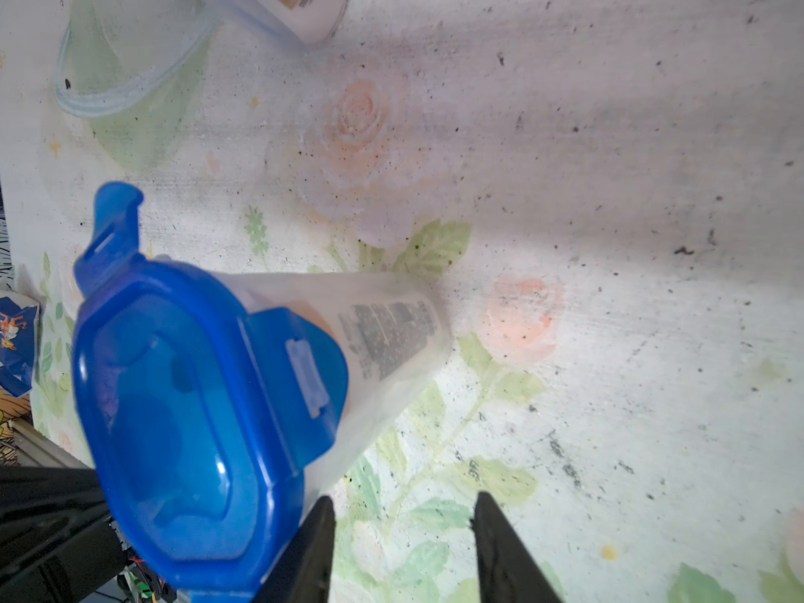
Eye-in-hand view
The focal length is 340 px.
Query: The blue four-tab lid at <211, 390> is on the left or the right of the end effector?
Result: left
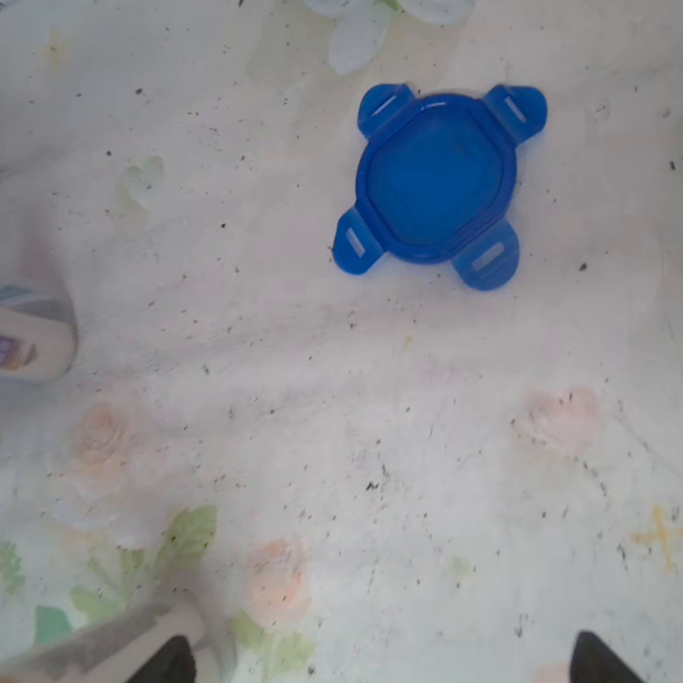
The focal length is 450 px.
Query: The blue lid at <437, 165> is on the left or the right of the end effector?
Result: right
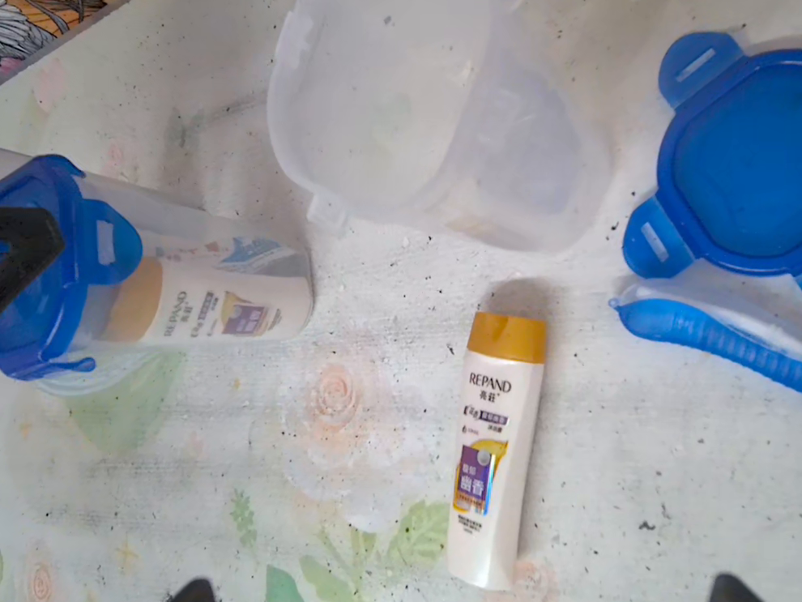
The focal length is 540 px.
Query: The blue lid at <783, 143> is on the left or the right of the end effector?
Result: right
